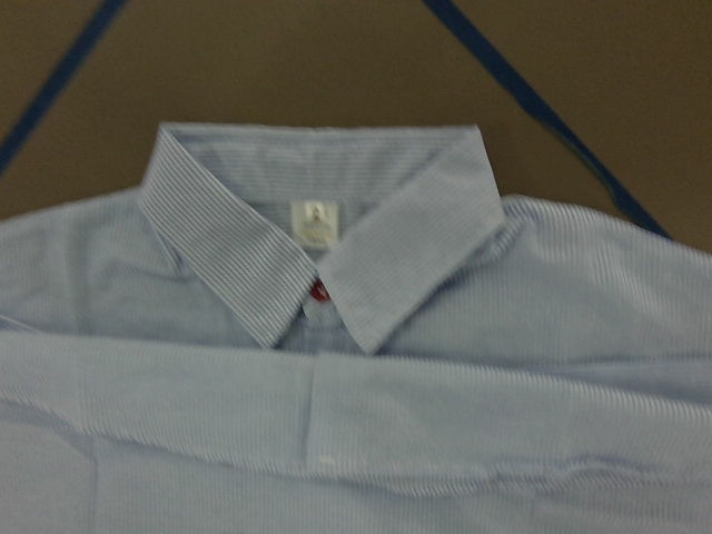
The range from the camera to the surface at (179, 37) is 259mm.
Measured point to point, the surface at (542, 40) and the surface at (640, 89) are 51mm apart.
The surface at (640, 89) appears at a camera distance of 239mm.
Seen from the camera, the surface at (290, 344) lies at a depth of 270mm.
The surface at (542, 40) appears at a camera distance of 239mm.
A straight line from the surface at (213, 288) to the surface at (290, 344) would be 50mm long.
